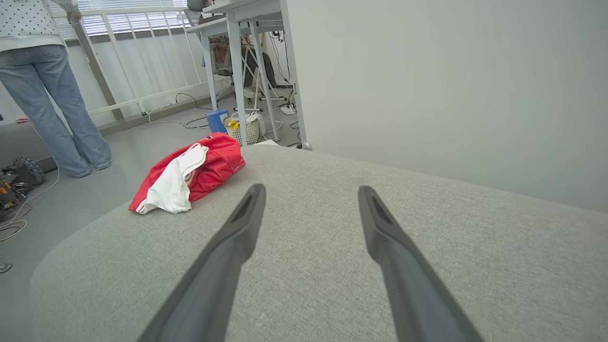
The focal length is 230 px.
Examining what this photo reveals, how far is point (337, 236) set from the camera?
0.265 m

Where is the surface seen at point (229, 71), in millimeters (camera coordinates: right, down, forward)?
(-774, -1022, 2451)

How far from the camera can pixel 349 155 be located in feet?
2.364

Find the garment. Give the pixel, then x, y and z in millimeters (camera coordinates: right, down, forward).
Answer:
[187, 177], at (-175, 14, 356)

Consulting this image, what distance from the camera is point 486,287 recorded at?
191 mm

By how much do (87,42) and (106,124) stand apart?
29.31 inches

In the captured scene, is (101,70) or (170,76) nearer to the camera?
(101,70)

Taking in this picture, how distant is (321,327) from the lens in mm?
187

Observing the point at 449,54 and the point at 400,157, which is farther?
the point at 400,157

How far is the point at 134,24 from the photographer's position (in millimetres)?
2249

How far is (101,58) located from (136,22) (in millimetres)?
494

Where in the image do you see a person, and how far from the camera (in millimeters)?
(52, 90), 1209 millimeters

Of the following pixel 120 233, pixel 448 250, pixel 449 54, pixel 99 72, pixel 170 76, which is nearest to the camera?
pixel 448 250

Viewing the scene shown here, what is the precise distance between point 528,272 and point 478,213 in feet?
0.276

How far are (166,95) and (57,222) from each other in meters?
1.919

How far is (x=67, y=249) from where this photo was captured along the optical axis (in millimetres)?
343

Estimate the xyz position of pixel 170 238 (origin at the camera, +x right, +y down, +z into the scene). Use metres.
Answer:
(-0.179, 0.094, 0.314)

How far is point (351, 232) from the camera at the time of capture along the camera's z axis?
268mm

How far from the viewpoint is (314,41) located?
2.047ft
